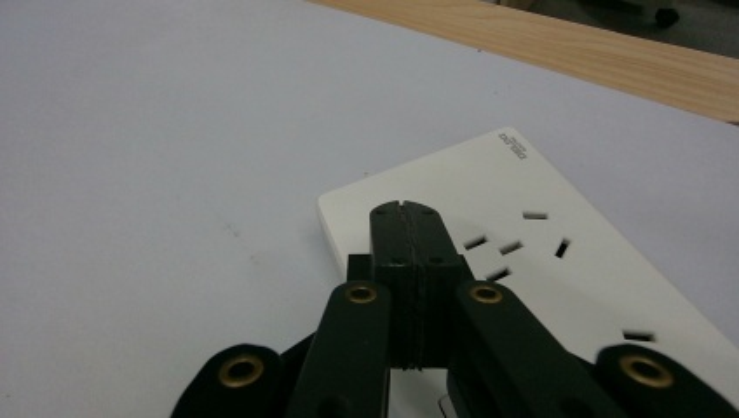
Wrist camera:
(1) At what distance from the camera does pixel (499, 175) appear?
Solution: That's 14 cm.
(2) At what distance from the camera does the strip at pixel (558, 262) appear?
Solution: That's 11 cm.
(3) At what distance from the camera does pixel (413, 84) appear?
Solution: That's 21 cm.
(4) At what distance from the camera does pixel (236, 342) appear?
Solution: That's 13 cm.
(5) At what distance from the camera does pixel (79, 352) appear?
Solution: That's 14 cm.
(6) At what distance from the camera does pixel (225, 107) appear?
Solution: That's 22 cm.
